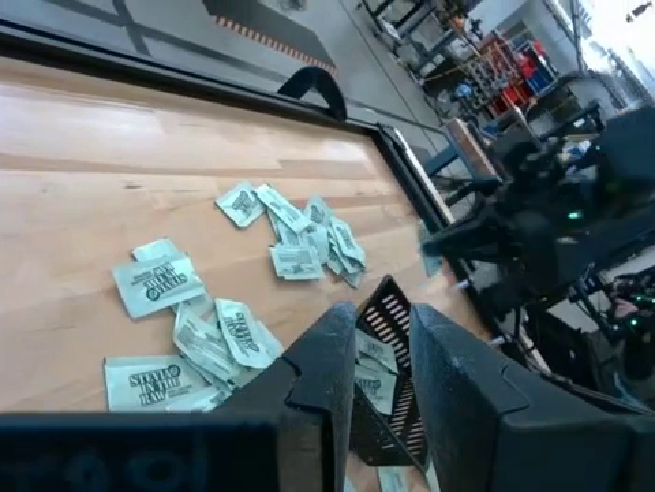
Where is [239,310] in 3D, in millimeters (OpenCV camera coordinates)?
(-67, 50, 341)

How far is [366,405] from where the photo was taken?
31.9 cm

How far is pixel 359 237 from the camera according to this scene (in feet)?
1.846

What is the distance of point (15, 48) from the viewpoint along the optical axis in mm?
328

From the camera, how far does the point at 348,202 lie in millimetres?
597

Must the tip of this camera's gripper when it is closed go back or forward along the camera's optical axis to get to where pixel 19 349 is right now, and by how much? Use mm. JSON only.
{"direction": "forward", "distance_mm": 119}

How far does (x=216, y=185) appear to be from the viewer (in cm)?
41.2

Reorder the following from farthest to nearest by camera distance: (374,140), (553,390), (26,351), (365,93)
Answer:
(365,93) > (374,140) > (26,351) > (553,390)

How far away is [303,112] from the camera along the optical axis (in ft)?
2.001

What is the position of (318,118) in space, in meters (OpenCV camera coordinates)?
(-0.012, -0.187, 0.649)

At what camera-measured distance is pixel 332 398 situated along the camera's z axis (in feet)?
0.228

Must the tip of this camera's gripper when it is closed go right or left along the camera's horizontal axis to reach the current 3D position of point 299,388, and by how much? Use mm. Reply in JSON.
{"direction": "left", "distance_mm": 19}

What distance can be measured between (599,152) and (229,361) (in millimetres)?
322

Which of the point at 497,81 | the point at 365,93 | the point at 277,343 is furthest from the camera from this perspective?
the point at 497,81

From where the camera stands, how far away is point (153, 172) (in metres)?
0.363

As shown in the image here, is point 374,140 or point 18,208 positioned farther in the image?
point 374,140

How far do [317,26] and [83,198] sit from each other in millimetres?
3784

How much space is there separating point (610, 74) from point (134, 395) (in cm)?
472.1

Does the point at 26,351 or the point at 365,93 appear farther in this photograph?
the point at 365,93

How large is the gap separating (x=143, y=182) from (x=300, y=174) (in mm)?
226

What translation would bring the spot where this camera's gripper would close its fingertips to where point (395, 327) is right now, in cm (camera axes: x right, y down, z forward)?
(5.3, 6.1, 33.1)

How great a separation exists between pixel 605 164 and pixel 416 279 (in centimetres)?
32.2

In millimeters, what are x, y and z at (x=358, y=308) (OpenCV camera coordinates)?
(31, 62, 441)

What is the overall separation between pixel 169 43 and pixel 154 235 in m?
2.194

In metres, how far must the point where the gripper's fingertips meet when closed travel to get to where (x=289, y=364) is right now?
0.040

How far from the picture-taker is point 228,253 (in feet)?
1.230
